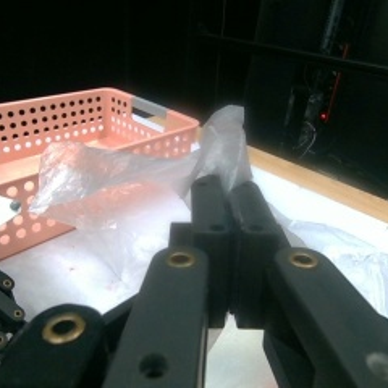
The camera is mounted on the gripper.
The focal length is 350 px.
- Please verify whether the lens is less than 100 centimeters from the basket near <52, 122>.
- Yes.
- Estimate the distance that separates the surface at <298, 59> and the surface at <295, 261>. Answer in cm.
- My estimate is 116 centimeters.
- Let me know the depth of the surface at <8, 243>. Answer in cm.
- The surface at <8, 243> sits about 32 centimeters away.
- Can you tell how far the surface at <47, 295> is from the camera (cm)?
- Roughly 29 centimeters.
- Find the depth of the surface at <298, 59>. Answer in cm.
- Close to 110 centimeters.
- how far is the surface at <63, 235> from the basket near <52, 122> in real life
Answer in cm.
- Somewhere around 22 centimeters.
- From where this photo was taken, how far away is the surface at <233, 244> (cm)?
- 8 centimeters or so.
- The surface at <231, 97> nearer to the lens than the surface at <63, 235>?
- No.
